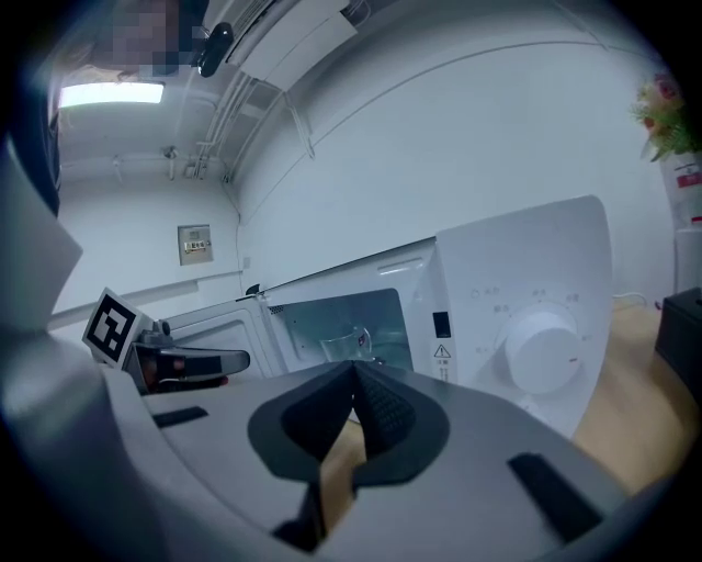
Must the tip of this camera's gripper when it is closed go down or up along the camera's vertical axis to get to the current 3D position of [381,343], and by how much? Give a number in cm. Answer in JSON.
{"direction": "down", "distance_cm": 11.4}

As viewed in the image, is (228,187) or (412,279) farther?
(228,187)

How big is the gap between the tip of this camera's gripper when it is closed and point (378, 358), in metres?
0.276

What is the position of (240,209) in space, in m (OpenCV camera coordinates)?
(-1.739, -1.084, 2.154)

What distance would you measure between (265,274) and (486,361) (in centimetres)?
221.2

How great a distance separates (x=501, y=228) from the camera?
0.060 m

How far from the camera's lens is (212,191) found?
6.378 ft

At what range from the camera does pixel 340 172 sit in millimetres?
1089

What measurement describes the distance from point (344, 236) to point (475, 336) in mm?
1147

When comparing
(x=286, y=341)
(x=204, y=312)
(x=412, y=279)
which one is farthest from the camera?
(x=286, y=341)

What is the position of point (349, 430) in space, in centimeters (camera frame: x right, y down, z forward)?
(-0.7, 25.3, 22.0)

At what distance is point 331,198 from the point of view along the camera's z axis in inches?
46.26

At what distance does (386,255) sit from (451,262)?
0.064m

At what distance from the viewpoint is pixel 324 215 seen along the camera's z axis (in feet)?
4.086

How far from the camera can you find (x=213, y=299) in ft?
6.232

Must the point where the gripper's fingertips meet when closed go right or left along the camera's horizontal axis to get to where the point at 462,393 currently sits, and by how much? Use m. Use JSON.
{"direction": "right", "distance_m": 0.059}

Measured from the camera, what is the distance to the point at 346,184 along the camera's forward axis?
1.082 meters

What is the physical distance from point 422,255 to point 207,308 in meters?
0.348

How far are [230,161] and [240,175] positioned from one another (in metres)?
0.261

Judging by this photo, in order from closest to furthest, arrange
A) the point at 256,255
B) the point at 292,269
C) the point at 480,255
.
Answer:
the point at 480,255 → the point at 292,269 → the point at 256,255

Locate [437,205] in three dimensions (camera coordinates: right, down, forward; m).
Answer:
(0.442, -0.390, 0.783)

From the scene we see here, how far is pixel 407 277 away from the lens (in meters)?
0.131

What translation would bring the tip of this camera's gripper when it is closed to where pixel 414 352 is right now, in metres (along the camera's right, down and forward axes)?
(0.063, 0.016, 0.036)

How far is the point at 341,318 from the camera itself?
0.500 meters

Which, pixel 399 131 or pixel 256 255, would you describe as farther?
pixel 256 255

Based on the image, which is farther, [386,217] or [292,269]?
[292,269]

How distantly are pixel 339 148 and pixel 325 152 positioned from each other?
0.497ft
